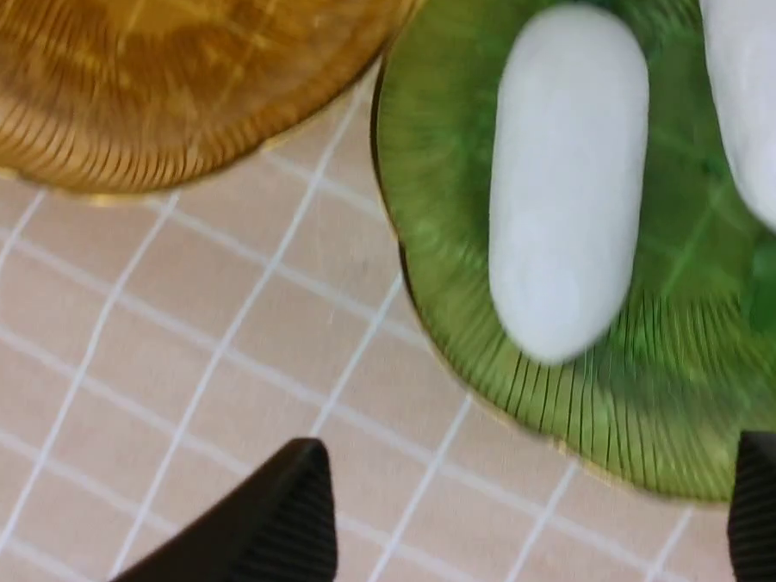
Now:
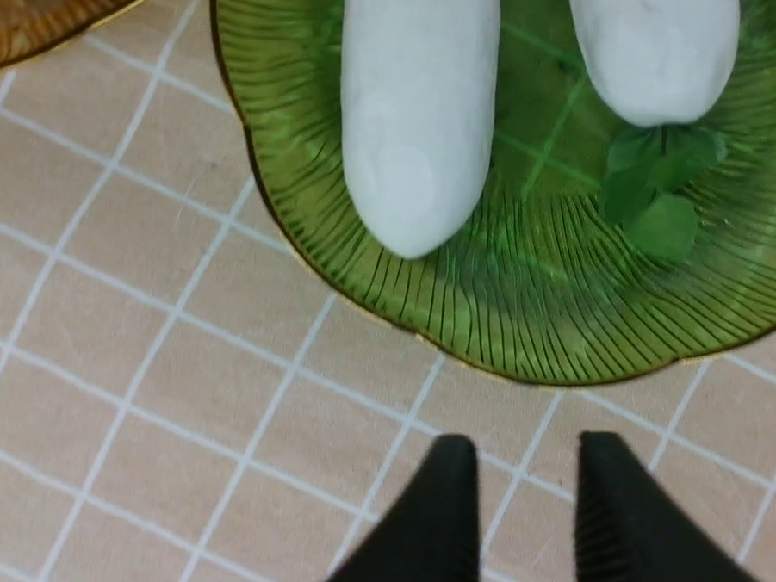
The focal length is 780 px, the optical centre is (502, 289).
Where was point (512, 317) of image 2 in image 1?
[651, 420]
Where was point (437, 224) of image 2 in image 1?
[579, 333]
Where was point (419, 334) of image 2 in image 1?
[559, 439]
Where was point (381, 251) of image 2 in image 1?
[521, 354]
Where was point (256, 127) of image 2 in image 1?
[408, 238]
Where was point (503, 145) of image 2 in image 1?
[643, 249]
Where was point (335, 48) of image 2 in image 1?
[483, 159]
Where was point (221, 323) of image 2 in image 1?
[369, 416]
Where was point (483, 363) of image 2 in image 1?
[622, 470]
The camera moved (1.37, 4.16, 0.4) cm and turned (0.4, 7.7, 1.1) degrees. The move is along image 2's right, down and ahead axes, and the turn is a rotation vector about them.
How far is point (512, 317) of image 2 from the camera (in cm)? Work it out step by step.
Match in image 1: (651, 420)
Lens distortion: small
Corrected for the turn = (651, 420) rotated by (-0.4, -7.7, -1.1) degrees = (547, 422)
Shift in y = 422 − 317 = 105 px
Pixels from centre = 422 − 289 = 133 px
Depth = (focal length × move down − pixels from centre × move ahead) / shift = (780 × 4.16 − 133 × 0.4) / 105 = (3244.8 − 53.2) / 105 = 3191.6 / 105 = 30.4 cm
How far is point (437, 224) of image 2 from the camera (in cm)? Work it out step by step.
Match in image 1: (579, 333)
Lens distortion: small
Corrected for the turn = (579, 333) rotated by (-0.4, -7.7, -1.1) degrees = (475, 338)
Shift in y = 338 − 224 = 114 px
Pixels from centre = 338 − 289 = 49 px
Depth = (focal length × move down − pixels from centre × move ahead) / shift = (780 × 4.16 − 49 × 0.4) / 114 = (3244.8 − 19.6) / 114 = 3225.2 / 114 = 28.3 cm
